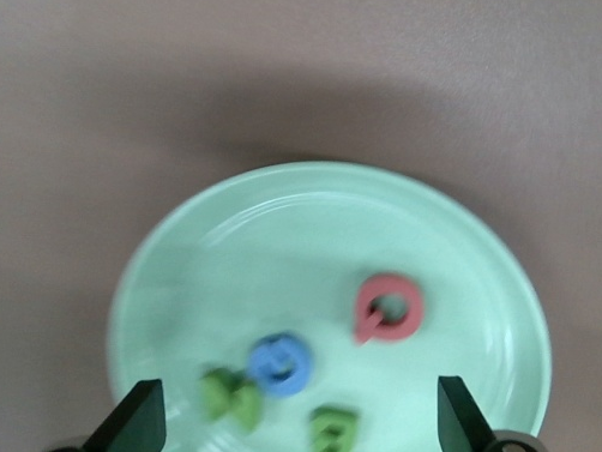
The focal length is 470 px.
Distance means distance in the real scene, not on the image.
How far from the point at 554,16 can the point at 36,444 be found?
13.82 inches

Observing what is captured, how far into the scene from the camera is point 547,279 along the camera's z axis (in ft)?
0.679

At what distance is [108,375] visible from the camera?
0.263 meters

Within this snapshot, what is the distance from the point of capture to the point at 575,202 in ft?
0.643

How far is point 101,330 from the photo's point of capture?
0.839 feet

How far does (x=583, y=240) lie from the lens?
20.0cm

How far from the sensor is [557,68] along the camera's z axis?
0.604ft

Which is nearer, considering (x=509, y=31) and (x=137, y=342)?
(x=509, y=31)

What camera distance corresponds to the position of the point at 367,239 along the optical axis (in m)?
0.211

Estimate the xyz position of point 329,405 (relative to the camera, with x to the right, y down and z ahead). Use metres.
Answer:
(0.015, 0.092, 0.237)

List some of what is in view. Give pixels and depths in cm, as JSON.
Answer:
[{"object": "plate", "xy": [281, 240], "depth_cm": 21.9}, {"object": "red letter", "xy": [389, 308], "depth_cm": 21.8}]

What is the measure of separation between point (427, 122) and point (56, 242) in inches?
7.64

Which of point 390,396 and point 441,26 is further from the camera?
point 390,396

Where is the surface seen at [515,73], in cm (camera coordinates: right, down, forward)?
(9.0, -6.4, 18.7)

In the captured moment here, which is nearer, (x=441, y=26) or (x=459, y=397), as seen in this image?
(x=459, y=397)

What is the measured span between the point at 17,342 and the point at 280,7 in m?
0.227

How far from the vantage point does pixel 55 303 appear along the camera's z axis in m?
0.256
